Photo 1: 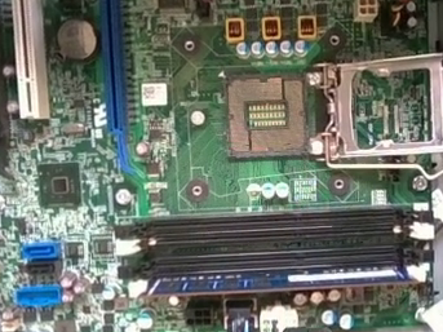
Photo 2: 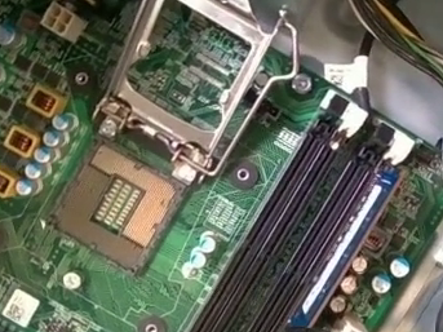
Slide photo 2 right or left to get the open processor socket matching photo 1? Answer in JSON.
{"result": "right"}

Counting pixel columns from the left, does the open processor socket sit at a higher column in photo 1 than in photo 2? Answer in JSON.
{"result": "yes"}

